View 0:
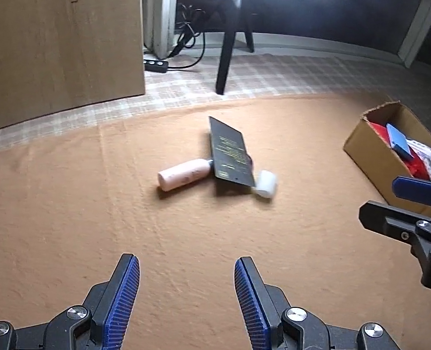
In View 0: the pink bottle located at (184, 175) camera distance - 10.8in
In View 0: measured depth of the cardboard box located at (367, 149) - 13.0in
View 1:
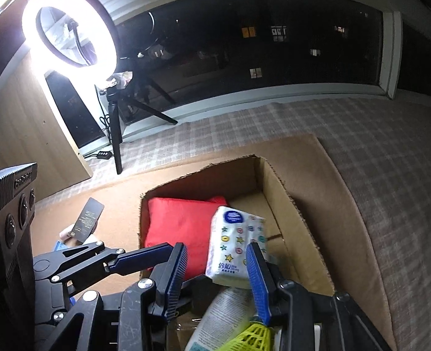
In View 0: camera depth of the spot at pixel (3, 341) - 1.9in
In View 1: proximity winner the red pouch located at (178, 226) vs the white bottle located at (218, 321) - The white bottle
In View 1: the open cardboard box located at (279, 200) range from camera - 8.4in
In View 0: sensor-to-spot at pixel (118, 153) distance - 11.8in
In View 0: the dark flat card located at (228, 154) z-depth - 12.0in
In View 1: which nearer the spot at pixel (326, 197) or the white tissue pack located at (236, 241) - The white tissue pack located at (236, 241)
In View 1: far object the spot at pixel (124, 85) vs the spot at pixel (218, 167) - The spot at pixel (124, 85)
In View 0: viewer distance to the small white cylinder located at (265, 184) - 11.5in
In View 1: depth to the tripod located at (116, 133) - 14.9in
